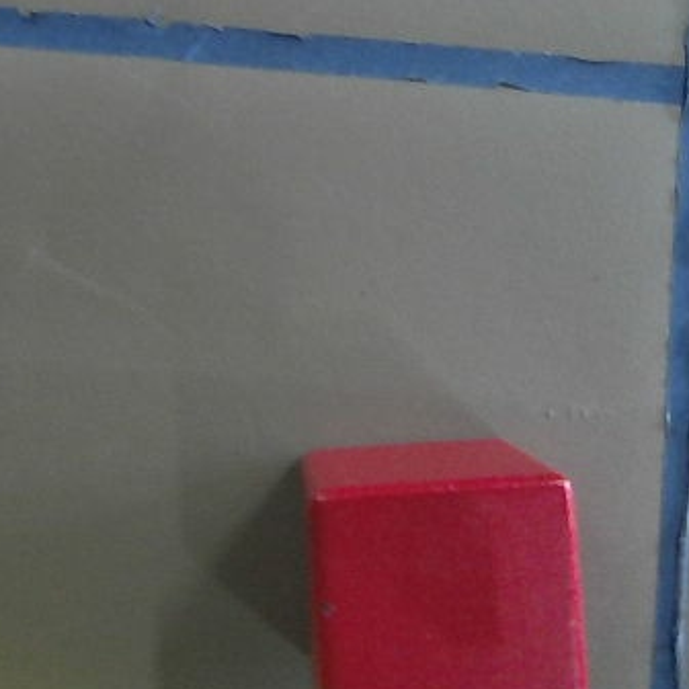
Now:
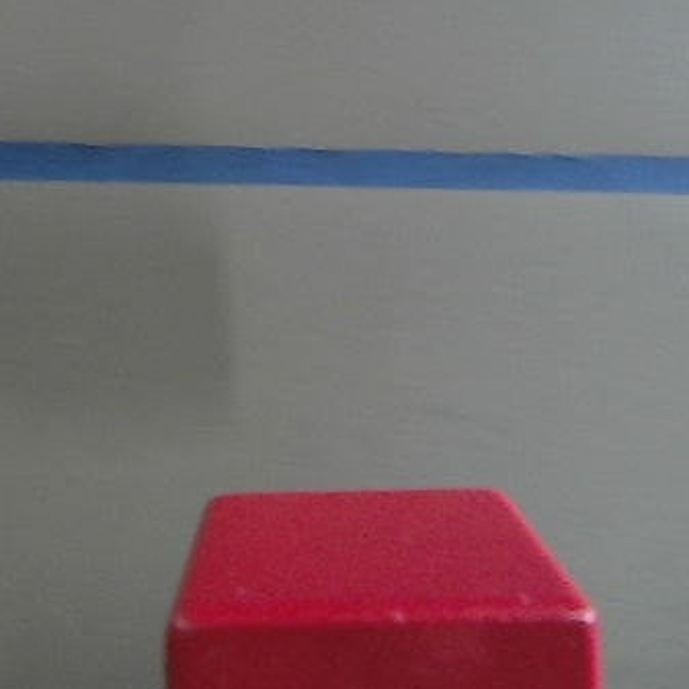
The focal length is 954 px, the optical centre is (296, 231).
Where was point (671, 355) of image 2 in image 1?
out of view
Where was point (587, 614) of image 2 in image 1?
moved
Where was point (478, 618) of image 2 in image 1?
moved
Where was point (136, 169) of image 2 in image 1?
out of view
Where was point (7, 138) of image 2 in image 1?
out of view
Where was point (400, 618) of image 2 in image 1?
moved
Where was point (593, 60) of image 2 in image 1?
out of view
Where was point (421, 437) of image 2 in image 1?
out of view
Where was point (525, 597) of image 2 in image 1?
moved
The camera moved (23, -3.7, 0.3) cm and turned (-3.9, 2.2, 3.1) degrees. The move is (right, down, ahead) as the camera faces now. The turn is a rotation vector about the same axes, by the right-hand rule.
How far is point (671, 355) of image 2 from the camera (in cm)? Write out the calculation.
In image 1: out of view, so can't triangulate
Depth by eye ≈ 25.0 cm
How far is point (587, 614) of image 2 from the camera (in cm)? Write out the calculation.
In image 1: it moved, so can't triangulate
Depth by eye ≈ 12.8 cm
